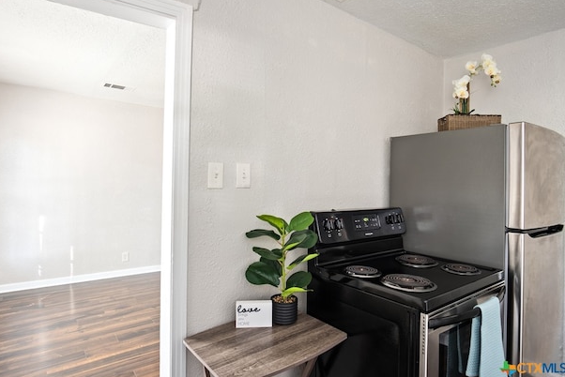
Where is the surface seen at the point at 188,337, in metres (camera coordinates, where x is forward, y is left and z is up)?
(1.31, 0.39, -0.61)

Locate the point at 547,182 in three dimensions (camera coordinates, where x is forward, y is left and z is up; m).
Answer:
(1.77, -1.45, 0.03)

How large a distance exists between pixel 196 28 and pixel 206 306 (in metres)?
1.19

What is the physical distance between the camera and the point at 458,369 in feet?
4.36

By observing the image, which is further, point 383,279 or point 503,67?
point 503,67

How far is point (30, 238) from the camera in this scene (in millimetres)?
3852

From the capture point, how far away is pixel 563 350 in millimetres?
2073

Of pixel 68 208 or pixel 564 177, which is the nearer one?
pixel 564 177

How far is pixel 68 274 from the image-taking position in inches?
161

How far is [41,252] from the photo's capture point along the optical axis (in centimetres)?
392

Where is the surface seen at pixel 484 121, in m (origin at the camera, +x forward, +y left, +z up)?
(1.99, -1.24, 0.41)

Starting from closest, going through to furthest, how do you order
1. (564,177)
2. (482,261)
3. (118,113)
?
(482,261)
(564,177)
(118,113)

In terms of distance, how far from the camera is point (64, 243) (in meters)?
4.06

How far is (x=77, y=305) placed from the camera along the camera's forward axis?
11.0 feet

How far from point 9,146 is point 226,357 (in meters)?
4.10

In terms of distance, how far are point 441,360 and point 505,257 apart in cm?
70

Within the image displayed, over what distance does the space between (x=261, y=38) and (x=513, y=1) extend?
1433 millimetres

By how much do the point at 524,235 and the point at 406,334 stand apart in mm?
887

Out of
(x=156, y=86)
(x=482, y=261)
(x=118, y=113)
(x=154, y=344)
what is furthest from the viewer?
(x=118, y=113)

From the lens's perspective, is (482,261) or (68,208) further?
(68,208)

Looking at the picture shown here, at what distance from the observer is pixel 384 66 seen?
2.17 m

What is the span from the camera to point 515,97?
7.65ft

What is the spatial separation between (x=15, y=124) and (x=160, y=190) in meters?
1.87
